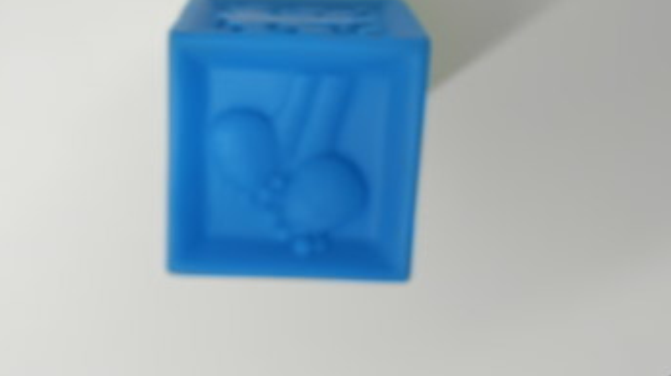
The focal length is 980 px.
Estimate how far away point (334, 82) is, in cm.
20.0
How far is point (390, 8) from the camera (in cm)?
23.2
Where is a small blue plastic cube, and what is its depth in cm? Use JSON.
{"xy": [297, 94], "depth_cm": 20.1}
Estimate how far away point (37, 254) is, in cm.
32.8
